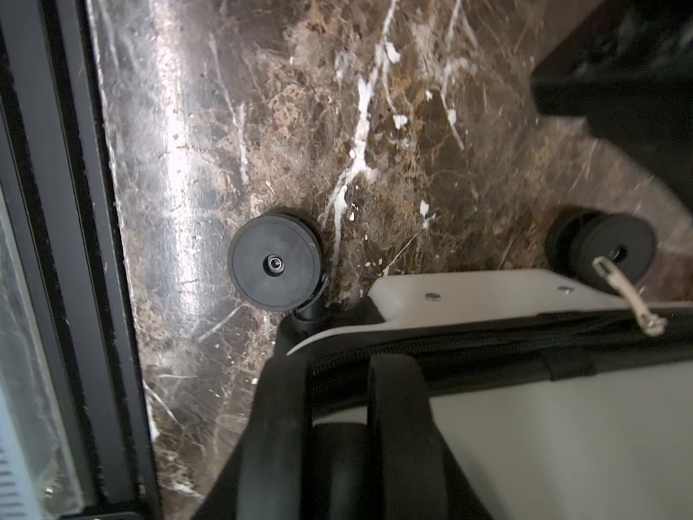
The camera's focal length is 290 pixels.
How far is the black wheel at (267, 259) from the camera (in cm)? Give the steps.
Physical span: about 6.1 cm
Edges: (228, 259), (322, 259)
Span in pixels = 322 - 228 = 94 px
Depth = focal length * physical span / span in pixels = 290 * 6.1 / 94 = 18.8 cm
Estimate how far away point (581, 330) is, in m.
0.147
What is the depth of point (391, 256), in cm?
23.7
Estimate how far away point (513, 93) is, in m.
0.214
